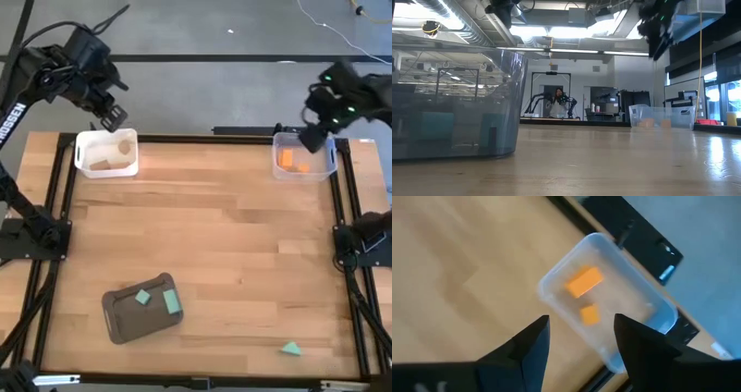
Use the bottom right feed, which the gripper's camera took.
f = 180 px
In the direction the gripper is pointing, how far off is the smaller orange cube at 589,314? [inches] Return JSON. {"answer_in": 7}
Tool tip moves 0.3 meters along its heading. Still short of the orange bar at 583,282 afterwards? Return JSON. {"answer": false}
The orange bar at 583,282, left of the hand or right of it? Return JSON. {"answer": "right"}
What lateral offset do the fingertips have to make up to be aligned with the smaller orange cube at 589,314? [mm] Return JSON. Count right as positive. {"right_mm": 32}
